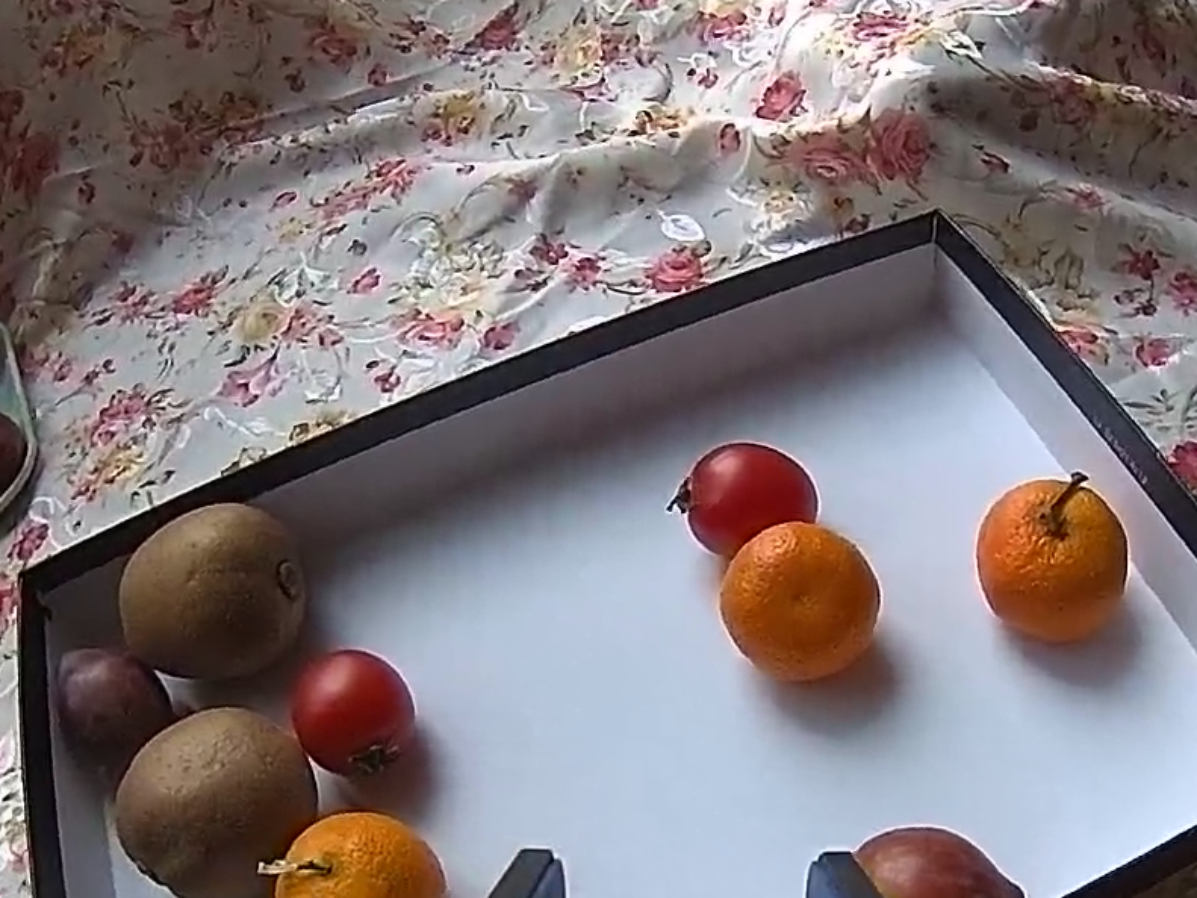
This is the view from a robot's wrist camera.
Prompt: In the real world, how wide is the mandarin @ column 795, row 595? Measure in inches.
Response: 1.6 in.

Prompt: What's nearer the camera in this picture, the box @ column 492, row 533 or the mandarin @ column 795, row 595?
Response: The mandarin.

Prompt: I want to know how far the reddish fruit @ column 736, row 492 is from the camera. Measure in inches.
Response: 12.3 in.

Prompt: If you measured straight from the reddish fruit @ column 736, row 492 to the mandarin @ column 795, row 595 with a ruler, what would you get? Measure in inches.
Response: 1.6 in.

